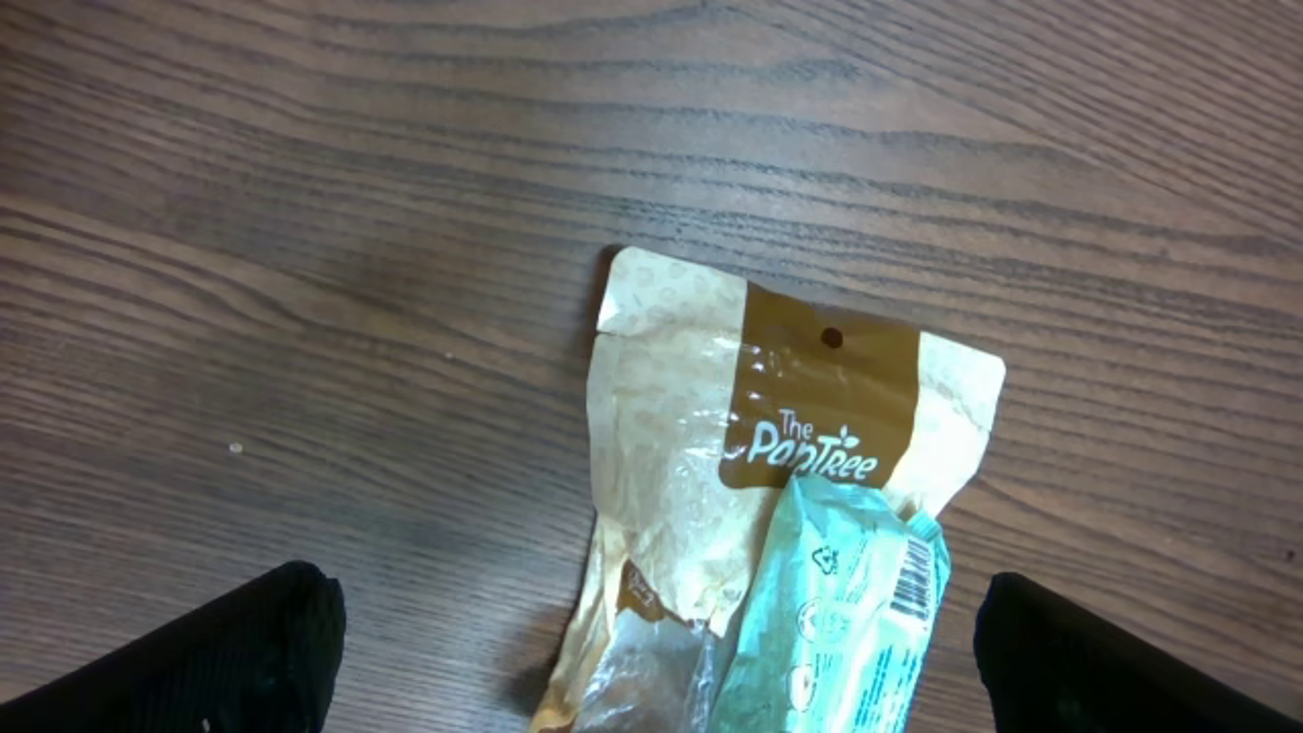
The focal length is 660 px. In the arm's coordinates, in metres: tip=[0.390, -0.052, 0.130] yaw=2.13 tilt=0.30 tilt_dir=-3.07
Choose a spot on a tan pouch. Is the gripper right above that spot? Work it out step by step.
Tan pouch: pixel (758, 385)
Spot straight below the gripper: (599, 412)
Gap right in the image ≈ 0.048 m
Gap up in the image ≈ 0.007 m
Image right, in the arm's axes = (cos(yaw), sin(yaw)) = (cos(2.13), sin(2.13)) = (-0.531, 0.848)
Image up, in the arm's axes = (-sin(yaw), cos(yaw)) = (-0.848, -0.531)
Move = gap right × image right + gap up × image up = 0.048 × (-0.531, 0.848) + 0.007 × (-0.848, -0.531) = (-0.031, 0.037) m
Goal = tip + move = (0.390, -0.052) + (-0.031, 0.037) = (0.359, -0.015) m
Distance to move = √((-0.031)² + 0.037²) = 0.048 m
Lined up (within 0.02 m)? 0.048 ≥ 0.02, so no
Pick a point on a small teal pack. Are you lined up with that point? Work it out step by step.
Small teal pack: pixel (852, 577)
Spot straight below the gripper: (599, 412)
Gap right in the image ≈ 0.076 m
Gap up in the image ≈ -0.049 m
Image right, in the arm's axes = (cos(yaw), sin(yaw)) = (cos(2.13), sin(2.13)) = (-0.531, 0.848)
Image up, in the arm's axes = (-sin(yaw), cos(yaw)) = (-0.848, -0.531)
Move = gap right × image right + gap up × image up = 0.076 × (-0.531, 0.848) + (-0.049) × (-0.848, -0.531) = (0.001, 0.090) m
Goal = tip + move = (0.390, -0.052) + (0.001, 0.090) = (0.391, 0.038) m
Distance to move = √(0.001² + 0.090²) = 0.090 m
Lined up (within 0.02 m)? 0.090 ≥ 0.02, so no
